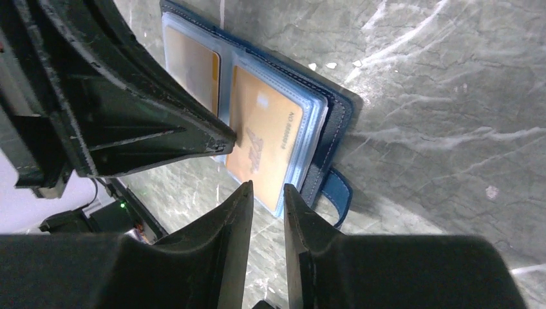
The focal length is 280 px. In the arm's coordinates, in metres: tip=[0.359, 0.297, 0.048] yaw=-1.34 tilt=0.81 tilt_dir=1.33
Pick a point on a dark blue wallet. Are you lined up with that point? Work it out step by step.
Dark blue wallet: at (324, 181)
Going straight down, the gripper lands at: (292, 172)
Error right in the picture ≈ 0.015 m
Error up in the picture ≈ -0.005 m
Picture right, in the arm's axes = (cos(yaw), sin(yaw)) = (cos(-1.34), sin(-1.34)) = (0.229, -0.973)
Picture up, in the arm's axes = (-sin(yaw), cos(yaw)) = (0.973, 0.229)
Move = error right × picture right + error up × picture up = 0.015 × (0.229, -0.973) + (-0.005) × (0.973, 0.229) = (-0.001, -0.016) m
Target = tip + move = (0.359, 0.297) + (-0.001, -0.016) = (0.358, 0.281) m
Distance to move = √((-0.001)² + (-0.016)²) = 0.016 m
Lined up (within 0.02 m)? 0.016 < 0.02, so yes
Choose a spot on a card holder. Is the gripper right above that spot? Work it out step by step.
Card holder: at (273, 78)
Going straight down, the gripper lands at: (292, 172)
Error right in the picture ≈ -0.015 m
Error up in the picture ≈ 0.052 m
Picture right, in the arm's axes = (cos(yaw), sin(yaw)) = (cos(-1.34), sin(-1.34)) = (0.229, -0.973)
Picture up, in the arm's axes = (-sin(yaw), cos(yaw)) = (0.973, 0.229)
Move = error right × picture right + error up × picture up = -0.015 × (0.229, -0.973) + 0.052 × (0.973, 0.229) = (0.047, 0.027) m
Target = tip + move = (0.359, 0.297) + (0.047, 0.027) = (0.406, 0.324) m
Distance to move = √(0.047² + 0.027²) = 0.054 m
Lined up (within 0.02 m)? 0.054 ≥ 0.02, so no
